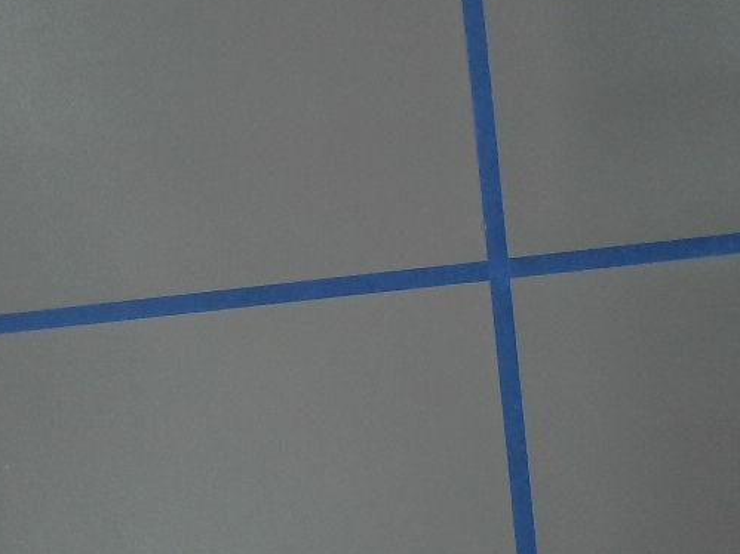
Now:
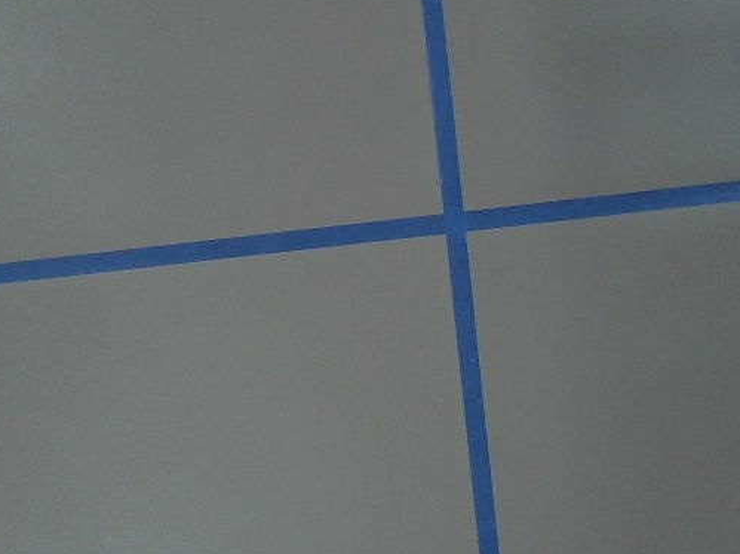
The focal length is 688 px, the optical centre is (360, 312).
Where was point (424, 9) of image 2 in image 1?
[470, 56]
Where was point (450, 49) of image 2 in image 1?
[495, 96]
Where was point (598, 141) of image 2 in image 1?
[646, 187]
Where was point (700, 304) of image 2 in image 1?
out of view
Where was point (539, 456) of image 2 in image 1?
[584, 505]
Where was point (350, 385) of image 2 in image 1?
[393, 431]
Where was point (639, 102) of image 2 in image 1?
[688, 148]
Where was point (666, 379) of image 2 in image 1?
[715, 429]
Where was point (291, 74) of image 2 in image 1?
[336, 122]
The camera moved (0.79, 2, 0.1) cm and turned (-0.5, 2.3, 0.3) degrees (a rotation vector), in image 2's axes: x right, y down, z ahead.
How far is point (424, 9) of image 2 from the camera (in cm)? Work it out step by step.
Same point in image 1: (470, 56)
Lens distortion: small
Corrected for the turn = (470, 56) rotated by (0.5, -2.3, -0.3) degrees = (441, 50)
Disparity in y = 50 - 9 = 41 px
Pixels from centre = 50 - 312 = -262 px
Depth = (focal length · move down - pixels from centre · move ahead) / disparity = (688 · 2 - (-262) · 0.1) / 41 = (1376 - (-26.2)) / 41 = 1402.2 / 41 = 34.2 cm
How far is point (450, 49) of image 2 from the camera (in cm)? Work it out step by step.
Same point in image 1: (495, 96)
Lens distortion: small
Corrected for the turn = (495, 96) rotated by (0.5, -2.3, -0.3) degrees = (466, 90)
Disparity in y = 90 - 49 = 41 px
Pixels from centre = 90 - 312 = -222 px
Depth = (focal length · move down - pixels from centre · move ahead) / disparity = (688 · 2 - (-222) · 0.1) / 41 = (1376 - (-22.2)) / 41 = 1398.2 / 41 = 34.1 cm
